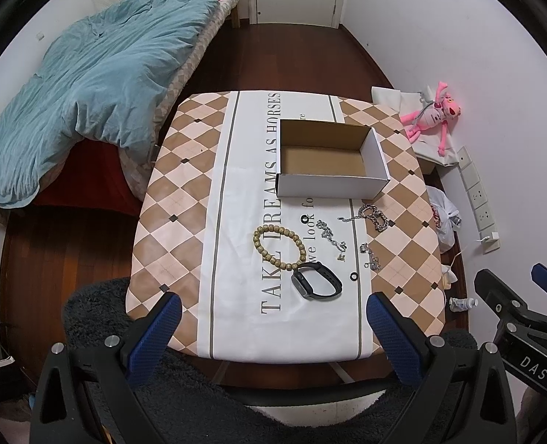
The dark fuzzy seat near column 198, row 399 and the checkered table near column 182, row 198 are 32.8cm apart.
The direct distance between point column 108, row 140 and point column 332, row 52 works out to 179.7cm.
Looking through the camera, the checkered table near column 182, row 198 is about 37.5cm away.
